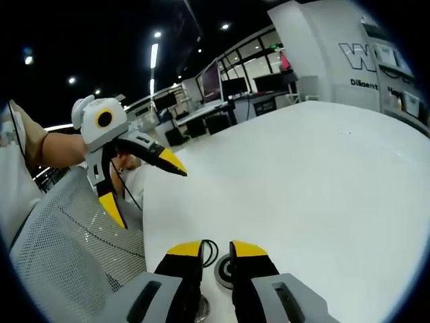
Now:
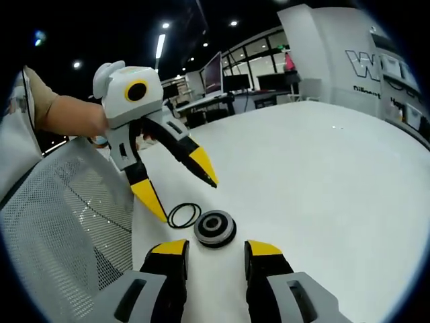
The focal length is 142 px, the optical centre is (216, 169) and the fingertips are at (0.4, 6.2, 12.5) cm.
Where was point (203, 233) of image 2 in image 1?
[223, 277]
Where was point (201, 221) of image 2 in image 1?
[221, 264]
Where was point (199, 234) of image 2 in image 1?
[219, 276]
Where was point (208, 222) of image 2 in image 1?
[227, 267]
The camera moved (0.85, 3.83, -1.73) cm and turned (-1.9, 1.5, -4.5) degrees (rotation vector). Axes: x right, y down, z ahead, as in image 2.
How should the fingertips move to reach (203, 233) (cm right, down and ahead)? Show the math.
In image 1: (223, 277)
Lens distortion: too large to triangulate
Estimated depth ≈ 13.1 cm
Right of the camera ≈ -1.3 cm
Down from the camera ≈ 6.4 cm
From the fingertips = (right, down, depth) − fingertips = (-1.3, 6.4, 13.1) − (0.4, 6.2, 12.5) = (-1.7, 0.2, 0.6) cm
Between the fingers? maybe
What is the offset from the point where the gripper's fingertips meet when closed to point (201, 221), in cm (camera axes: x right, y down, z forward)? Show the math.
In image 1: (221, 264)
Lens distortion: too large to triangulate
Estimated depth ≈ 14.5 cm
Right of the camera ≈ -1.7 cm
Down from the camera ≈ 5.5 cm
From the fingertips = (right, down, depth) − fingertips = (-1.7, 5.5, 14.5) − (0.4, 6.2, 12.5) = (-2.1, -0.7, 2.0) cm
Between the fingers? no
